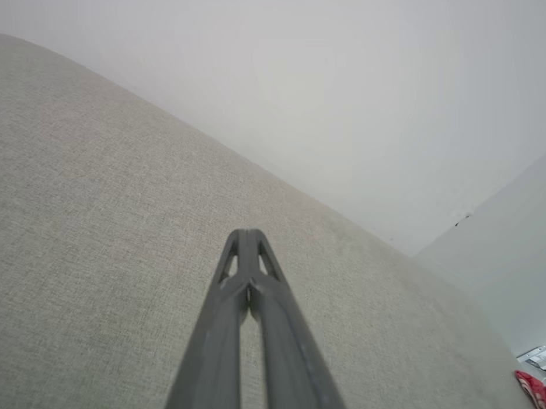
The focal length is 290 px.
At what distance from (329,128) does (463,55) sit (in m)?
0.282

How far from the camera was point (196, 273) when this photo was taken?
233 millimetres

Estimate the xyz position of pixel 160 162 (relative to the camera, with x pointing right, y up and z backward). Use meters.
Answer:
(-0.125, 0.047, -0.312)

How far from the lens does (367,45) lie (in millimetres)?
548

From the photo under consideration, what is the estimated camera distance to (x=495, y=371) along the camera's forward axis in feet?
1.472

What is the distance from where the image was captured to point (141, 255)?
0.215 meters

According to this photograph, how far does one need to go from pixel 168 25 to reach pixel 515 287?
124.9 centimetres

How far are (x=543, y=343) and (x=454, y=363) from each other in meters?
1.234

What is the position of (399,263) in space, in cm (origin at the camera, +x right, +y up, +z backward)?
(21.6, -10.0, -52.0)

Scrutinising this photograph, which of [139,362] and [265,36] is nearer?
[139,362]

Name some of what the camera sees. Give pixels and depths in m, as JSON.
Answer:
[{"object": "garment", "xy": [542, 395], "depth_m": 0.459}]

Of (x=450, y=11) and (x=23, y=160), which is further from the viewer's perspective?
(x=450, y=11)

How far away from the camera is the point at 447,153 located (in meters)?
0.693

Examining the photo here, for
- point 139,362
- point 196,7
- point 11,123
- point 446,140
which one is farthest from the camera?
point 446,140

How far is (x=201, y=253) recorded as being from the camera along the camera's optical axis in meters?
0.250

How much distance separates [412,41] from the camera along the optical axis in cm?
54.9

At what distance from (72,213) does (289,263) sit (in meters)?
0.206

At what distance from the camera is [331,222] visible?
47.5cm
